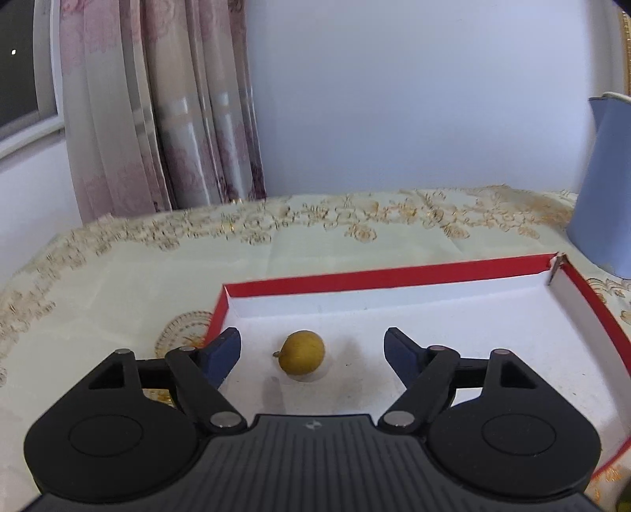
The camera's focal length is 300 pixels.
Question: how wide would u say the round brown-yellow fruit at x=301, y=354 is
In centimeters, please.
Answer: 3.2 centimeters

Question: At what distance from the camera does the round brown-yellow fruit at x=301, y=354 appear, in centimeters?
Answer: 17.6 centimeters

